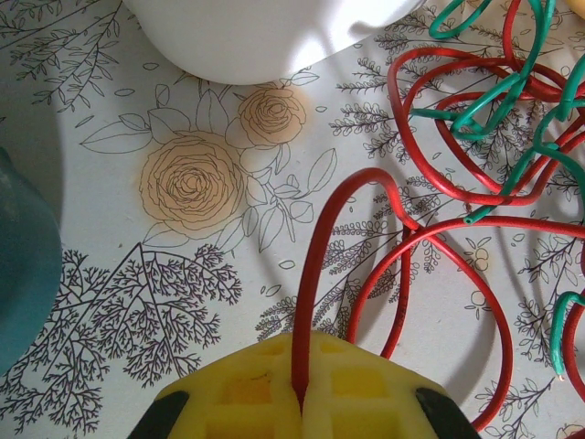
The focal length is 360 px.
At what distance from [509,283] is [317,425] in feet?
0.358

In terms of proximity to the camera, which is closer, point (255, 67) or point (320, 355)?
point (320, 355)

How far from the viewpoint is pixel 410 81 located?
0.505 ft

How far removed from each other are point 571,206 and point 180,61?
0.542ft

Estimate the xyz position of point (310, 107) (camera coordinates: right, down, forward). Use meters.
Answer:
(0.006, -0.046, 0.146)

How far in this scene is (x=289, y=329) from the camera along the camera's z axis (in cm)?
12.0

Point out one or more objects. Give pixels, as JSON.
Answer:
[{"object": "red cable", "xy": [315, 274]}]

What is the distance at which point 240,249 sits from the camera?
127mm

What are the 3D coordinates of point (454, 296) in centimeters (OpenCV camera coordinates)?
(5.8, 2.8, 12.9)

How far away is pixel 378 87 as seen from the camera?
152 mm

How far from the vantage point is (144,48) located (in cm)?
14.7

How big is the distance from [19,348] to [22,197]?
0.043 m

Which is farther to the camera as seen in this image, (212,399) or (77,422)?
(77,422)

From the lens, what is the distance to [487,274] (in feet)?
0.433

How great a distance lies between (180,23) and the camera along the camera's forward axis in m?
0.107

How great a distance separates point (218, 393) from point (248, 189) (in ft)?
0.265

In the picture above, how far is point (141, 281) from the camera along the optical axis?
12.0 centimetres

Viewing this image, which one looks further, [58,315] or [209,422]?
[58,315]
